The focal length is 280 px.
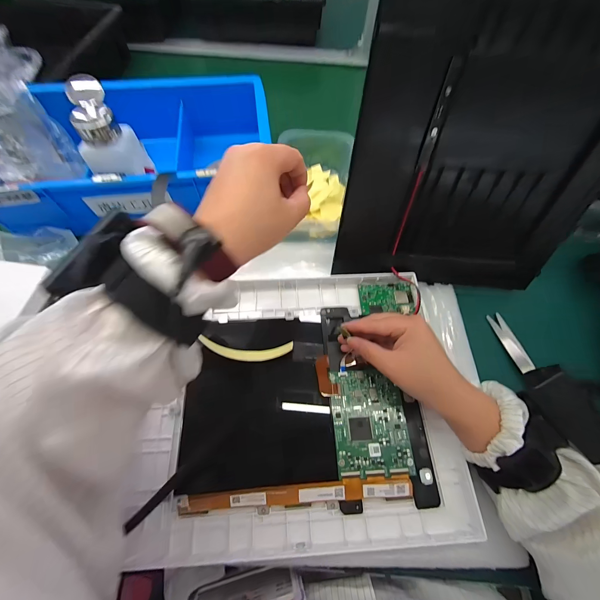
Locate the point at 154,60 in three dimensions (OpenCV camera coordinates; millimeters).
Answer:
(-322, -531, 624)

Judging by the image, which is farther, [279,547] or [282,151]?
[279,547]

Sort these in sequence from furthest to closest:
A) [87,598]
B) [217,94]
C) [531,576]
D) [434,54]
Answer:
1. [217,94]
2. [531,576]
3. [434,54]
4. [87,598]

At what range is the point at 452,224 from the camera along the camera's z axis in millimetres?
302

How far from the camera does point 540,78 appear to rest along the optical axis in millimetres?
216

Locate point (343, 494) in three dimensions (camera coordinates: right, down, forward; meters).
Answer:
(0.038, 0.170, 0.246)

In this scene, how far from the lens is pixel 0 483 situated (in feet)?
0.410

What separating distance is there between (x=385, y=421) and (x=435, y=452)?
0.179ft

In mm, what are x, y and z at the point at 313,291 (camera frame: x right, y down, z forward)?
(16, -10, 342)

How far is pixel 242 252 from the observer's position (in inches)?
7.08

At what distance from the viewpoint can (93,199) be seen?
1.110 ft

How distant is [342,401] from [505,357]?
0.668 ft

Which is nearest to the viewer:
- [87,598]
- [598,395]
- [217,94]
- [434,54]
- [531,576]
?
[87,598]

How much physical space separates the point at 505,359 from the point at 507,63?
28.2 centimetres

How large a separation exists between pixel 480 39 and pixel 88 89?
0.363 m

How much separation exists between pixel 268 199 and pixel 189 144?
34.2 cm

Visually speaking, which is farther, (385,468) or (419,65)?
(385,468)

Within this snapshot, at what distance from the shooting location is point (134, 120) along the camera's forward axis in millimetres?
374

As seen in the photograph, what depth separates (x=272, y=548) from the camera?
9.24 inches

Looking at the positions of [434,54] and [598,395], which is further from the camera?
[598,395]

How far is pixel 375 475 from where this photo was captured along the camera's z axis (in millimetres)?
251

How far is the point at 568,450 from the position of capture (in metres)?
0.224

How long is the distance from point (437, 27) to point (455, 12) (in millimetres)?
12
